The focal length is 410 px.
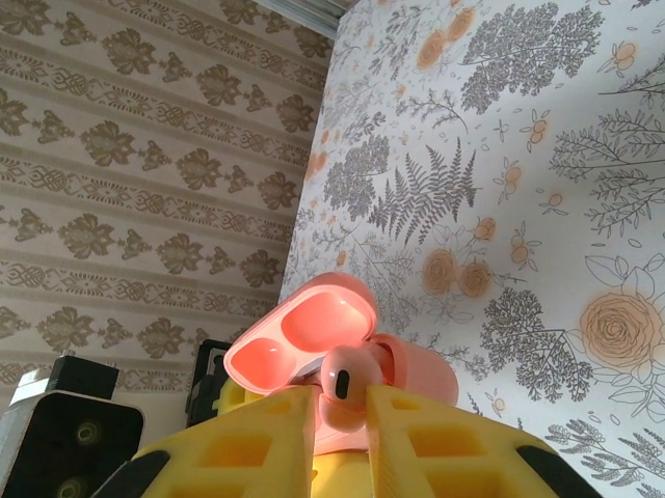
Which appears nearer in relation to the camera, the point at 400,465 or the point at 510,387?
the point at 400,465

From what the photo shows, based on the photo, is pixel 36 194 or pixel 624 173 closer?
pixel 624 173

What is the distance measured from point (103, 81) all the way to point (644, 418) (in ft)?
2.34

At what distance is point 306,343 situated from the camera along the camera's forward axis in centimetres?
11.2

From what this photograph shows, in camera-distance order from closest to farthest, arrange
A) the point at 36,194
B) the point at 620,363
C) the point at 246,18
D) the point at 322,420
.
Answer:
the point at 322,420, the point at 620,363, the point at 36,194, the point at 246,18

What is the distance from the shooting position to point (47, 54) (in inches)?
22.01

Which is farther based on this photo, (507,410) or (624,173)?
(507,410)

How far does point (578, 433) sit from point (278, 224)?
1.898 ft

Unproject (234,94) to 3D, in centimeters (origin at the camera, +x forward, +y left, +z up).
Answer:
(67.8, 17.0, 25.8)

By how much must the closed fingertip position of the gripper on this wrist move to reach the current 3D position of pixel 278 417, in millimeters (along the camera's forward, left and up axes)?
(-19, 12, 5)

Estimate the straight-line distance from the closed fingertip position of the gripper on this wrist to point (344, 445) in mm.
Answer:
28

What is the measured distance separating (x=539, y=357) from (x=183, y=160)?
1.917 feet

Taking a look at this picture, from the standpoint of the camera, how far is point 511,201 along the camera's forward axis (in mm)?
295

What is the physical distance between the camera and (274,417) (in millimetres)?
74

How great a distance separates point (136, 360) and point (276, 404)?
656 mm

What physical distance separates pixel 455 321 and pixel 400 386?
0.781 ft

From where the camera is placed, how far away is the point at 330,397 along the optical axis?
9.5 cm

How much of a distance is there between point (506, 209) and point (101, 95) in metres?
0.59

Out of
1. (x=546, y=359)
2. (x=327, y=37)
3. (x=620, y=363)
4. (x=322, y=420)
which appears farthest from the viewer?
(x=327, y=37)

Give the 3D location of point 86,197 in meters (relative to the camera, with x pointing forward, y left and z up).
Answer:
(0.595, 0.368, 0.076)

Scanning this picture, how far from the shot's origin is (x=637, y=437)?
200 mm

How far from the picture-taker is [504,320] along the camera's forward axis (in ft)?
0.92

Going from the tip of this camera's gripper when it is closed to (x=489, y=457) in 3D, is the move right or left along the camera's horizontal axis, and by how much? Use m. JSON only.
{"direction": "right", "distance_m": 0.022}

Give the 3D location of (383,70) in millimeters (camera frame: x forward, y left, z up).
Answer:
(502, -60, 222)

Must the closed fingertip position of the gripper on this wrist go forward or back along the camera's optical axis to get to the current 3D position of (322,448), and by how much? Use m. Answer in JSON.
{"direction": "forward", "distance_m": 0.022}

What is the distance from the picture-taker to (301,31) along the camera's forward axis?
719mm

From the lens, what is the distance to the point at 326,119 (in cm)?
63.5
